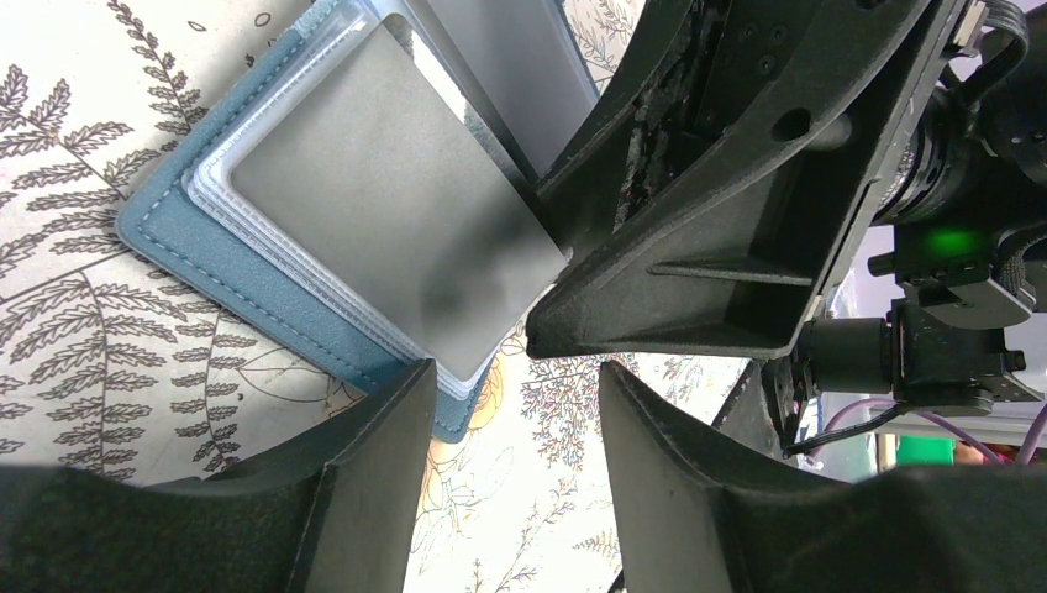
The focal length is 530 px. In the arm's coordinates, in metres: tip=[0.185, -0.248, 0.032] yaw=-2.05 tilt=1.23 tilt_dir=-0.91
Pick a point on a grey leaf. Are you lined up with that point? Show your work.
Grey leaf: at (89, 376)
Going straight down, the gripper lands at: (475, 370)
Gap right in the image ≈ -0.090 m
Gap up in the image ≈ -0.003 m
Image right, in the arm's axes = (cos(yaw), sin(yaw)) = (cos(-2.05), sin(-2.05)) = (-0.461, -0.887)
Image up, in the arm's axes = (-sin(yaw), cos(yaw)) = (0.887, -0.461)
Move = gap right × image right + gap up × image up = -0.090 × (-0.461, -0.887) + (-0.003) × (0.887, -0.461) = (0.039, 0.081) m
New position = tip + move = (0.185, -0.248) + (0.039, 0.081) = (0.224, -0.167) m
Length of the move = √(0.039² + 0.081²) = 0.090 m
Lined up (within 0.02 m)? 0.090 ≥ 0.02, so no
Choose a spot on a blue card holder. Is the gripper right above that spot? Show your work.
Blue card holder: at (164, 227)
Going straight down, the gripper lands at: (475, 370)
Gap right in the image ≈ -0.083 m
Gap up in the image ≈ 0.026 m
Image right, in the arm's axes = (cos(yaw), sin(yaw)) = (cos(-2.05), sin(-2.05)) = (-0.461, -0.887)
Image up, in the arm's axes = (-sin(yaw), cos(yaw)) = (0.887, -0.461)
Move = gap right × image right + gap up × image up = -0.083 × (-0.461, -0.887) + 0.026 × (0.887, -0.461) = (0.061, 0.062) m
New position = tip + move = (0.185, -0.248) + (0.061, 0.062) = (0.246, -0.186) m
Length of the move = √(0.061² + 0.062²) = 0.087 m
Lined up (within 0.02 m)? 0.087 ≥ 0.02, so no
